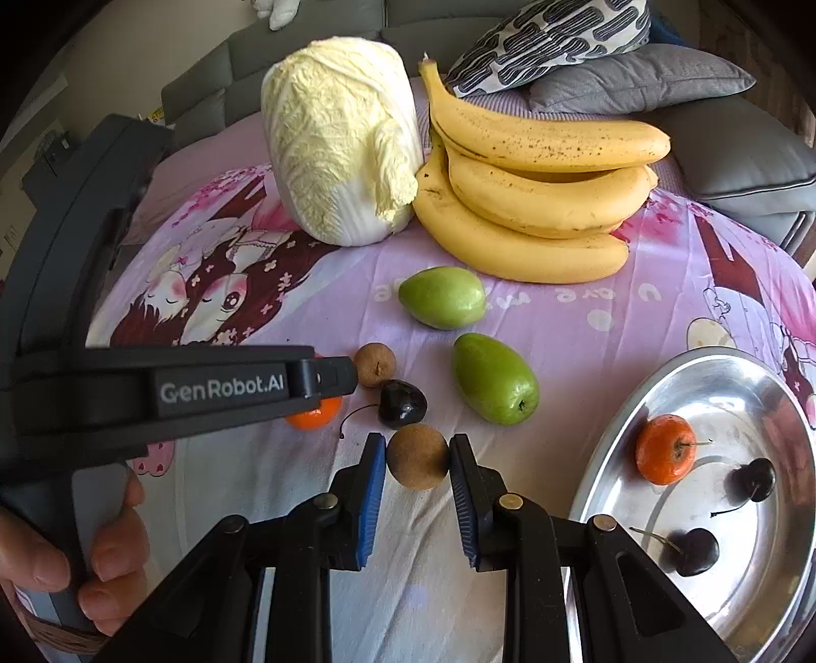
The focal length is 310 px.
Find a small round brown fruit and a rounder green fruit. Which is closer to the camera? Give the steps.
Small round brown fruit: at (417, 457), depth ≈ 11.3 cm
Rounder green fruit: at (446, 298), depth ≈ 17.6 cm
Depths: 11.3 < 17.6
Closer to the camera: small round brown fruit
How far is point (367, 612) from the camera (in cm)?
12.2
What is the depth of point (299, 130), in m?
0.134
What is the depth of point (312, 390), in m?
0.080
